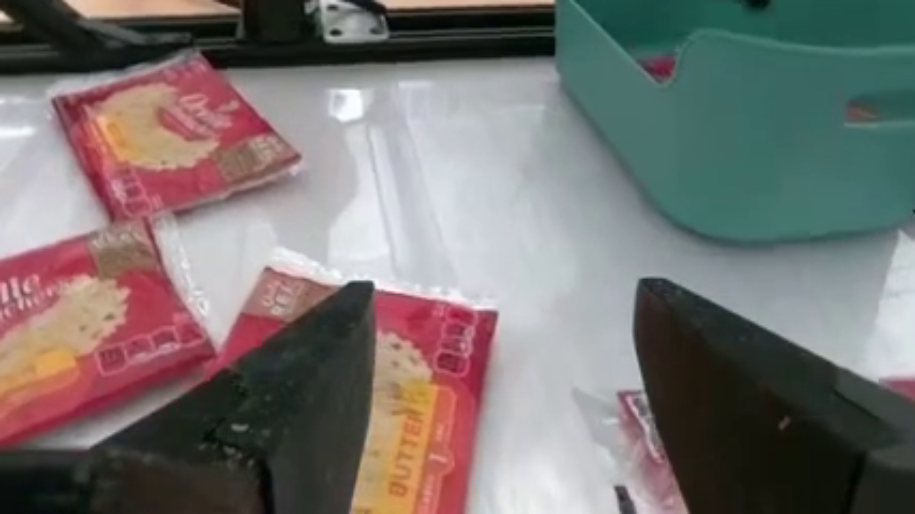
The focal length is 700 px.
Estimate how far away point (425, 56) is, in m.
0.538
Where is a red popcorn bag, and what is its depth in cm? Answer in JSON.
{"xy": [178, 144], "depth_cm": 40.1}
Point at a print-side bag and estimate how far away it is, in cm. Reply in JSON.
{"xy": [436, 330], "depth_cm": 29.1}
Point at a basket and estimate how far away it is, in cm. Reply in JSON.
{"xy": [811, 110], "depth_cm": 30.4}
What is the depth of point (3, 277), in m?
0.302
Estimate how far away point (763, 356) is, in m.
0.077
